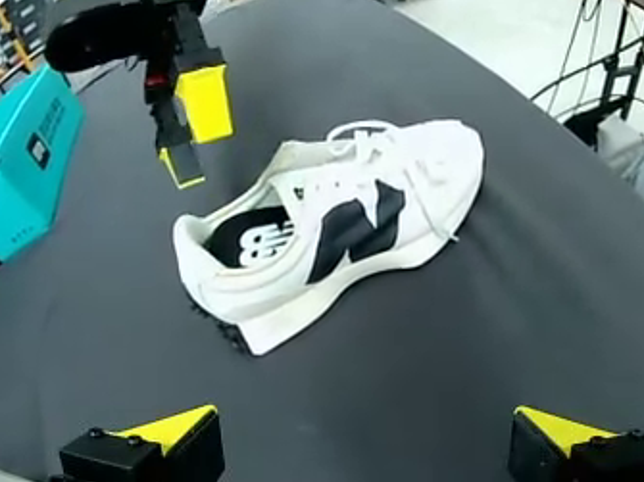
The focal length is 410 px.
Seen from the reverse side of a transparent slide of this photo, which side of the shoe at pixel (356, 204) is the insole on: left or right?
right
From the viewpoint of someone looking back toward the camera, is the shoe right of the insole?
no
